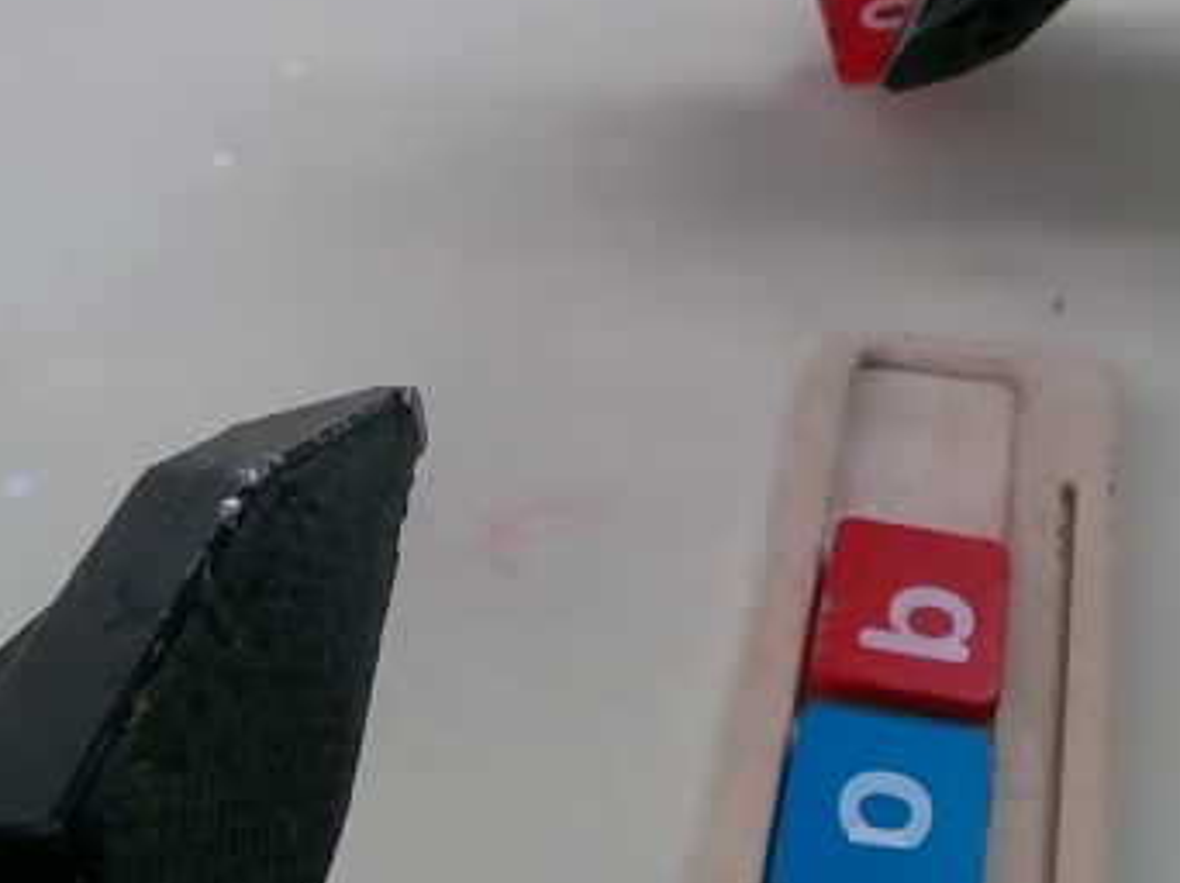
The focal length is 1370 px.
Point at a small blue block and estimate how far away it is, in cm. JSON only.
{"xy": [885, 795], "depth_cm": 20.6}
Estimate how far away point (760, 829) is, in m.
0.205
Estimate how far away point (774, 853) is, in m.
0.201
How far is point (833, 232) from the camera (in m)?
0.291
